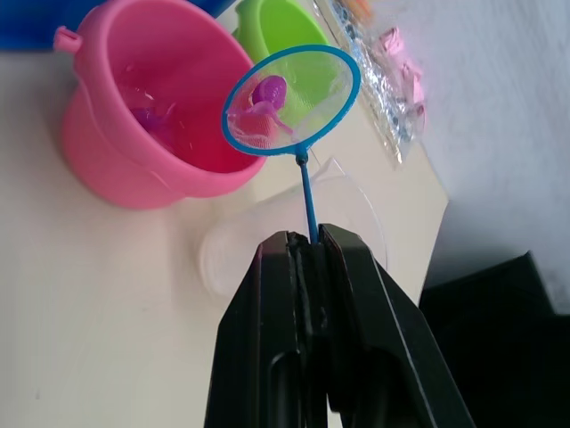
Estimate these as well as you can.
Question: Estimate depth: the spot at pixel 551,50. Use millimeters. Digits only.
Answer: 602

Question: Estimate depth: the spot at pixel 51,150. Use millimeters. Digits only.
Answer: 198

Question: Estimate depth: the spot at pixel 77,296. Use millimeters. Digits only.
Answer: 189

